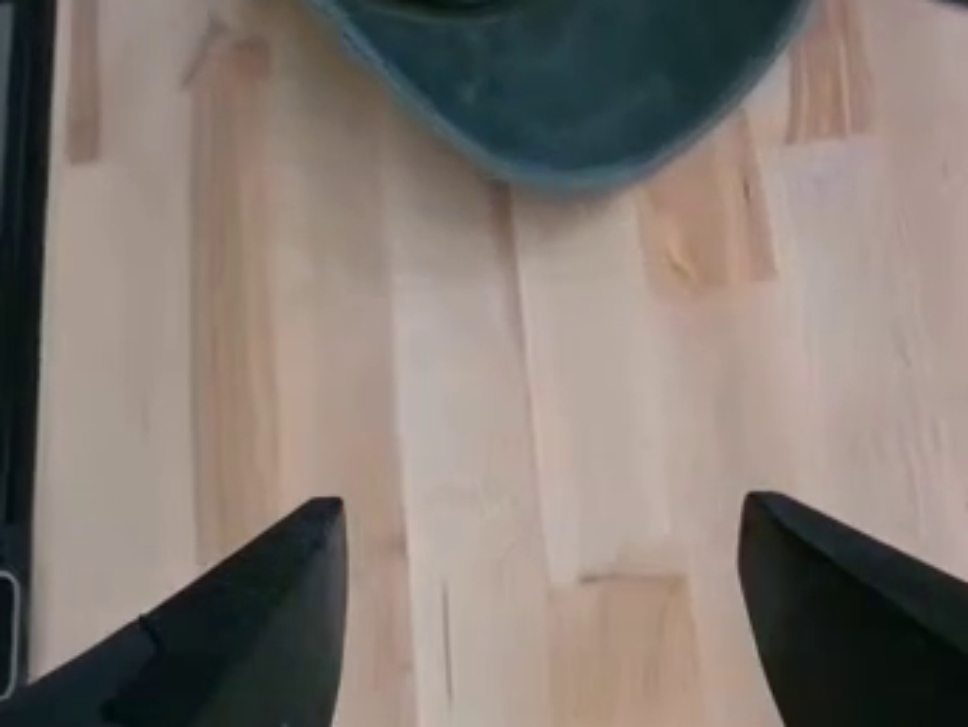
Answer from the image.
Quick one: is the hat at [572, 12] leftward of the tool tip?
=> No
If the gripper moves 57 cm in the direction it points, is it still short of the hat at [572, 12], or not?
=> No
